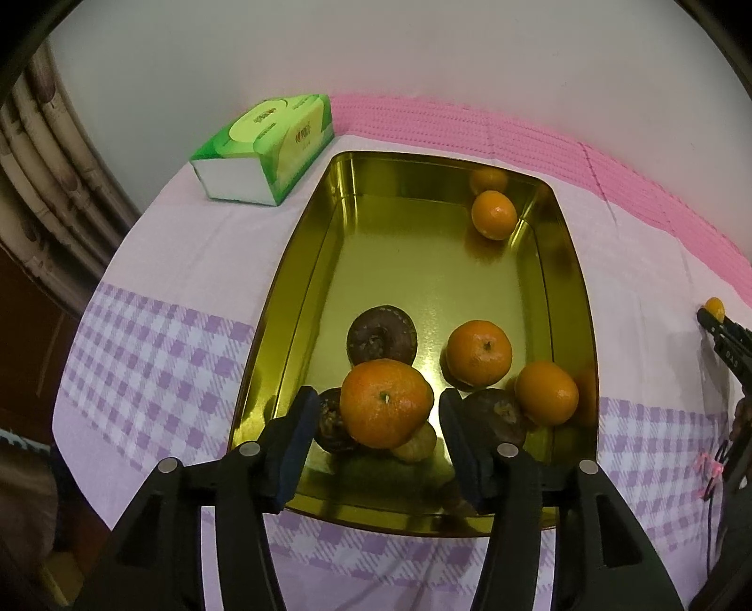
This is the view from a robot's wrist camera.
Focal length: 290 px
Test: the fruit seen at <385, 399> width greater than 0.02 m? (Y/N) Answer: Y
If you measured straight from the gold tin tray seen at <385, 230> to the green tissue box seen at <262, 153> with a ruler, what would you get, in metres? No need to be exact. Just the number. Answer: 0.12
